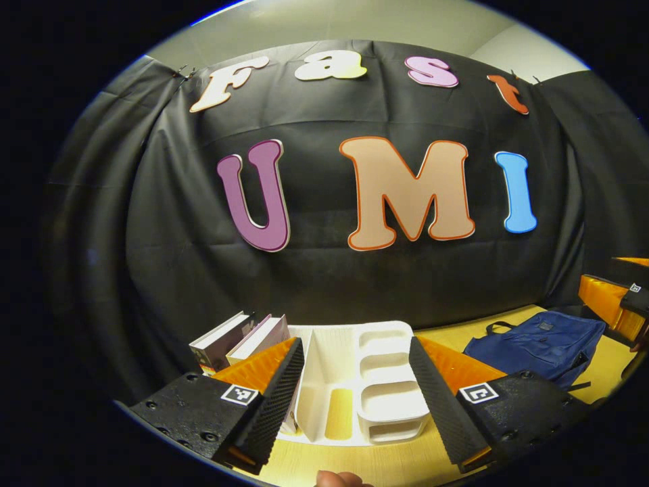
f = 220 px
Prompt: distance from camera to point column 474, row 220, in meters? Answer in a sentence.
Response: Along the camera's viewing axis, point column 474, row 220 is 0.463 meters out.

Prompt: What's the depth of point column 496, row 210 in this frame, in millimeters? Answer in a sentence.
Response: The range from the camera to point column 496, row 210 is 449 millimeters.

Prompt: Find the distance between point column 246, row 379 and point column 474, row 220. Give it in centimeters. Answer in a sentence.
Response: The distance separating point column 246, row 379 and point column 474, row 220 is roughly 59.2 centimeters.

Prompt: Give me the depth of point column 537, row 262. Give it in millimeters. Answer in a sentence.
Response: In this image, the depth of point column 537, row 262 is roughly 444 millimeters.

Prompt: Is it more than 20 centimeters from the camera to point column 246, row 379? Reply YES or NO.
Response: NO

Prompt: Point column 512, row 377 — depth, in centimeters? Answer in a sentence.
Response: Point column 512, row 377 has a depth from the camera of 4.9 centimeters.

